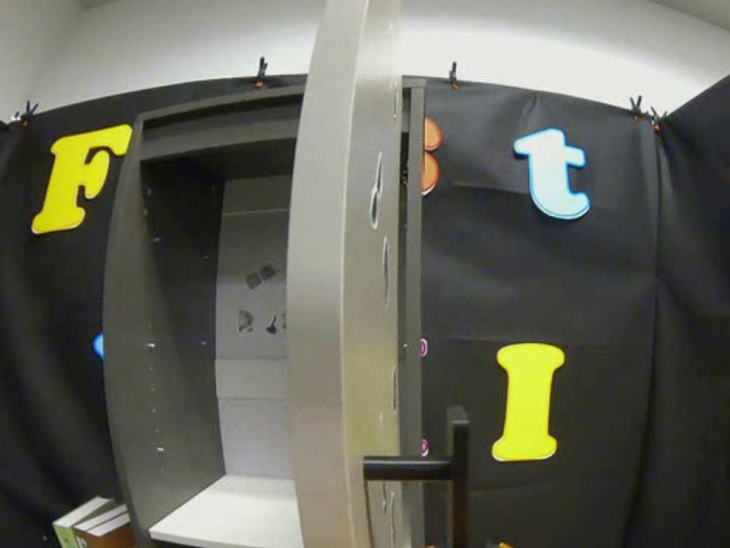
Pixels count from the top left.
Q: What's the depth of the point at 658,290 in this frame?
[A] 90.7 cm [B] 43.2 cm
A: A
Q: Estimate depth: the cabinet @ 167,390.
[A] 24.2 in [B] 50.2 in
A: A
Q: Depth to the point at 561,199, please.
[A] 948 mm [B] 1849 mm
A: A
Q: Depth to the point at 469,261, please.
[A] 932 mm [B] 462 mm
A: A
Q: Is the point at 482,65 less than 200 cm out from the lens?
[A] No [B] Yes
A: B
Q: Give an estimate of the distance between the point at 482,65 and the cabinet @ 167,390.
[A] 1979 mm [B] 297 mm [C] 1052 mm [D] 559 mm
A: C
